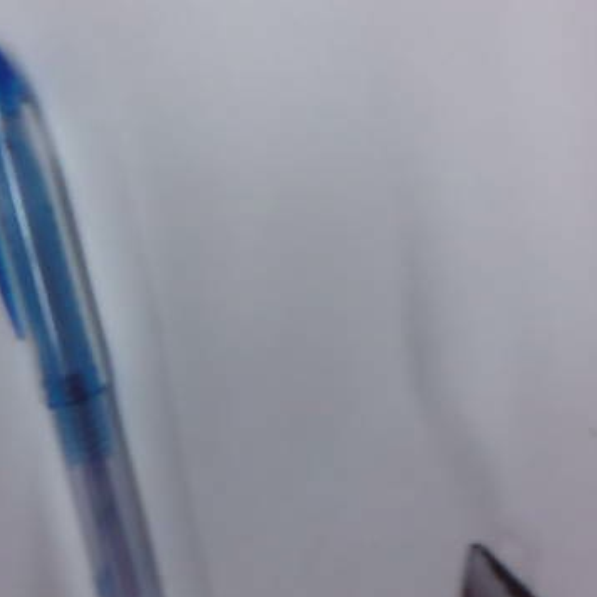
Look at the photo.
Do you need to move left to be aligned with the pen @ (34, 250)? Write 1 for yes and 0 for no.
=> 1
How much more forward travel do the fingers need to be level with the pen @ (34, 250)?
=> ~6.4 centimeters
